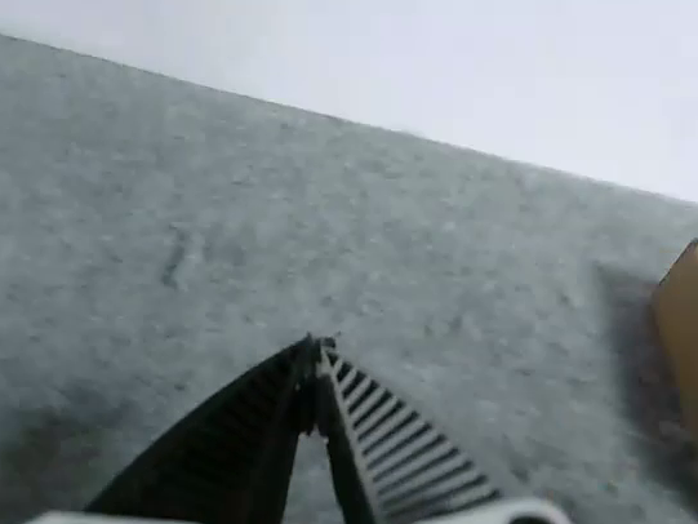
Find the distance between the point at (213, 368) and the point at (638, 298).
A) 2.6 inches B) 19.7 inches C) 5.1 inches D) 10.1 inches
D
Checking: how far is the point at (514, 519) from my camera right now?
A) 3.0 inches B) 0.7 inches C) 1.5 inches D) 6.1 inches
A
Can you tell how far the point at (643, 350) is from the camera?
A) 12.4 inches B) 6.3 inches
A
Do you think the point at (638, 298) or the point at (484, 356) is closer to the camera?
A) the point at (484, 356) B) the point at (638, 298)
A
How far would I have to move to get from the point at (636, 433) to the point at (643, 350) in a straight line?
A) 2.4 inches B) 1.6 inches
A
